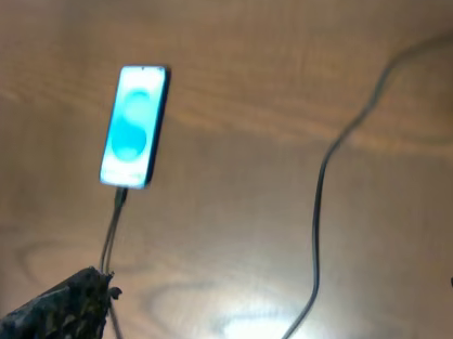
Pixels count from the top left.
How long is the phone, measured along its longest visible side? Reply in plain English.
Judging from the image, the phone is about 6.4 in long.
From this vantage point, how far off is the phone? Reply in plain English.
The z-distance from the camera to the phone is 18.3 in.
